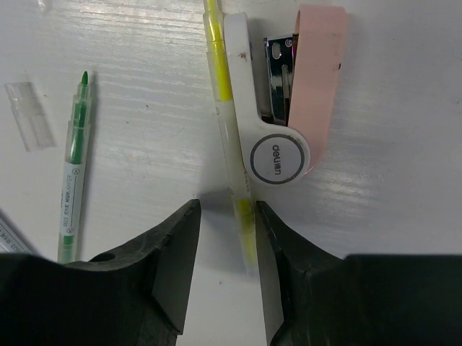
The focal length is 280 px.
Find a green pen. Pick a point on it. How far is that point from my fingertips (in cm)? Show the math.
Where the fingertips would meet: pixel (226, 207), depth ≈ 14.9 cm
Green pen: pixel (73, 166), depth ≈ 14.5 cm
Forward = object depth - fingertip depth = 14.5 - 14.9 = -0.4 cm
Right of the fingertips ≈ -7.9 cm
Down from the fingertips ≈ -2.2 cm
Distance = √(forward² + right² + down²) = √((-0.4)² + (-7.9)² + (-2.2)²) = 8.2 cm
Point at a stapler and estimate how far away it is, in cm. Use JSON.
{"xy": [302, 79], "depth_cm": 10.0}
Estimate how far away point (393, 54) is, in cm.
11.3
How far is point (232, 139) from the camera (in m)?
0.129
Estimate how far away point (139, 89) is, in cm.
13.0
